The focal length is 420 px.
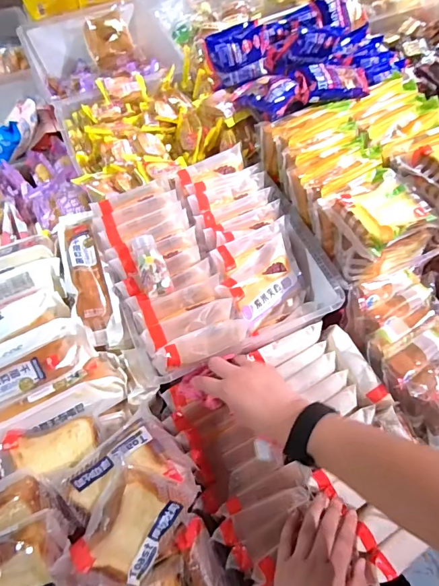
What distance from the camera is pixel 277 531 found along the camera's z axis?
1.669ft

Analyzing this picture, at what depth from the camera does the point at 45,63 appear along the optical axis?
1001mm

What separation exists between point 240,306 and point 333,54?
51.0 cm

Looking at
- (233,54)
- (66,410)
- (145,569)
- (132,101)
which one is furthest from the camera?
(132,101)

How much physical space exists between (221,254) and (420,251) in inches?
11.32

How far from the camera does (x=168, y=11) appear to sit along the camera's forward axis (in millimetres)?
1285

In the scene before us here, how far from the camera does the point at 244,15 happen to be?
3.266 ft

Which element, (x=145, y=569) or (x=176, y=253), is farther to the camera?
(x=176, y=253)

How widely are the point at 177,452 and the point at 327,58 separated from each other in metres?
0.701

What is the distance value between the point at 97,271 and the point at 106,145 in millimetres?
255

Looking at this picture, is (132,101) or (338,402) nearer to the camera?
(338,402)

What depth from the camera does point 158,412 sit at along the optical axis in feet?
2.030

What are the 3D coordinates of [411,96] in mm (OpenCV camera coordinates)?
(315, -322, 690)

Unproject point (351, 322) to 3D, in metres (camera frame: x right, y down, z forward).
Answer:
(0.194, 0.043, 0.616)

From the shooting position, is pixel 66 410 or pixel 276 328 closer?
pixel 66 410

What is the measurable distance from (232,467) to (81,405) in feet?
0.706

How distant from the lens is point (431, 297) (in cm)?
61.2

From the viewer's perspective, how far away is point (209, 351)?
1.776ft

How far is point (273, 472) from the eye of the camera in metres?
0.536

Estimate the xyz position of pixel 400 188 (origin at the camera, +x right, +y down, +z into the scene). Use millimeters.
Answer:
(248, -143, 576)

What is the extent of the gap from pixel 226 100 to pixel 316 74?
0.496 feet

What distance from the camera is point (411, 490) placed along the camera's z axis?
34.5 cm

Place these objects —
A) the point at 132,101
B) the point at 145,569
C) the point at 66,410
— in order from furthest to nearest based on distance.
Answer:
the point at 132,101 > the point at 66,410 > the point at 145,569
